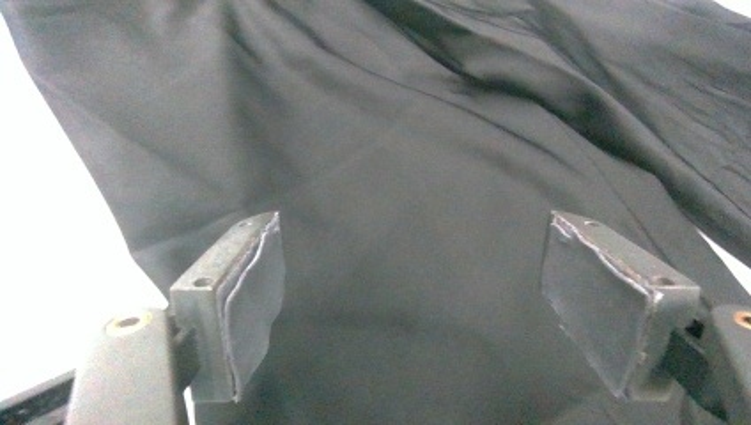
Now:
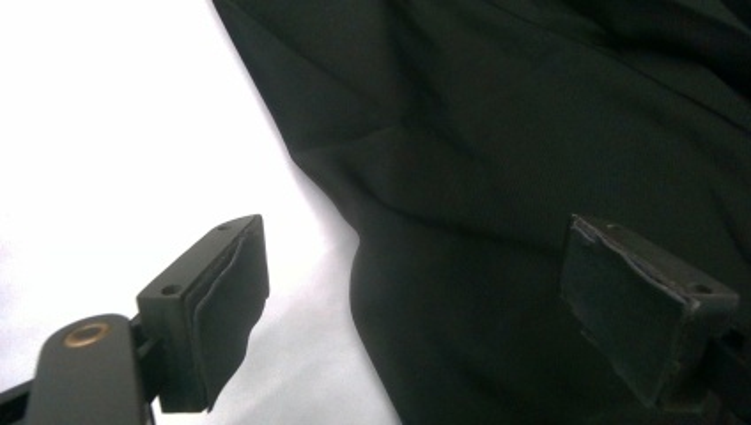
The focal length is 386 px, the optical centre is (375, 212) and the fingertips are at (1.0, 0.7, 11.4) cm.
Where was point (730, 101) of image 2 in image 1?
[574, 143]
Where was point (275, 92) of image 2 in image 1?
[111, 188]
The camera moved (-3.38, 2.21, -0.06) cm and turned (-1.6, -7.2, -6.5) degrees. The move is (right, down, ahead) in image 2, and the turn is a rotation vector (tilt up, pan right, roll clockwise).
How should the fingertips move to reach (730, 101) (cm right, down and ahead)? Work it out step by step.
Same point in image 1: (574, 143)
Lens distortion: small
Corrected for the turn = (574, 143) rotated by (1.6, 7.2, 6.5) degrees = (649, 154)
Shift in x = 649 - 730 = -81 px
Pixels from centre = 649 - 375 = 274 px
Depth = (focal length * move right - pixels from centre * move ahead) / shift = (386 * (-3.38) - 274 * (-0.06)) / (-81) = (-1304.68 - (-16.44)) / (-81) = -1288.24 / (-81) = 15.9 cm
Right of the camera: about 14.8 cm
Down from the camera: about -4.6 cm
From the fingertips = (right, down, depth) - fingertips = (14.8, -4.6, 15.9) - (1.0, 0.7, 11.4) = (13.8, -5.3, 4.5) cm
Is that point where the fingertips would close? no
